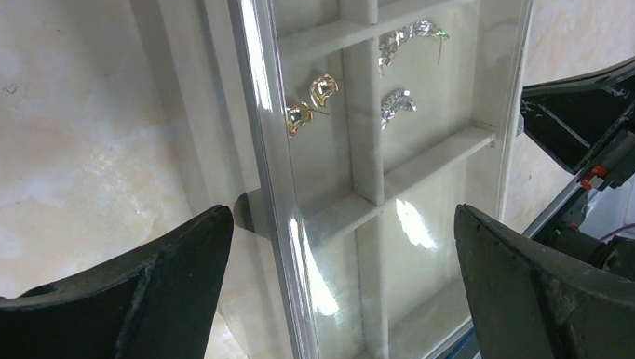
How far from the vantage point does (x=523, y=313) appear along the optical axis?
0.091 meters

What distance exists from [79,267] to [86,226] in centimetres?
2.2

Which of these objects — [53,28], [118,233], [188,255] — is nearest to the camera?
[188,255]

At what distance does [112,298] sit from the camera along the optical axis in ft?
0.251

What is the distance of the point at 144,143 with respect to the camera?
19.6 cm

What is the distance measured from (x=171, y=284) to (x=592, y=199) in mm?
687

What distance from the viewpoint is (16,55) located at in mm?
157

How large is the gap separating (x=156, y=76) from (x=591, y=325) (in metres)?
0.186

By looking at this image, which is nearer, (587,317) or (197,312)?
(587,317)

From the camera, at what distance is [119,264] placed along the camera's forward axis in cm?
9.5

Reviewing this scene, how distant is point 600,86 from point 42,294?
296 millimetres

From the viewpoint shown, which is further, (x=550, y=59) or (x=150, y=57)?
(x=550, y=59)

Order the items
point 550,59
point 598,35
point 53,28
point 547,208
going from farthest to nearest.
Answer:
1. point 547,208
2. point 598,35
3. point 550,59
4. point 53,28

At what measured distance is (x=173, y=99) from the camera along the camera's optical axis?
0.196 meters

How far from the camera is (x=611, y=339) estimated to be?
6.0 centimetres

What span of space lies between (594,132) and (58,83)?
0.303m

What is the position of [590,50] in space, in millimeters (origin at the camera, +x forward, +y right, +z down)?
(434, 314, -148)

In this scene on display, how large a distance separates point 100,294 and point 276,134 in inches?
2.49

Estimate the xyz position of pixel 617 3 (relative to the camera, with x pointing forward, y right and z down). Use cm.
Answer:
(43.3, 34.8, -20.4)

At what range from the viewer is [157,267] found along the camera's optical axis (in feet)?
0.309

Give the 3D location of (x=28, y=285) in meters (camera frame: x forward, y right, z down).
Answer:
(0.191, -0.131, 0.048)

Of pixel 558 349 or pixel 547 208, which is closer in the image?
pixel 558 349

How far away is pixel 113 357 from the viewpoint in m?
0.077
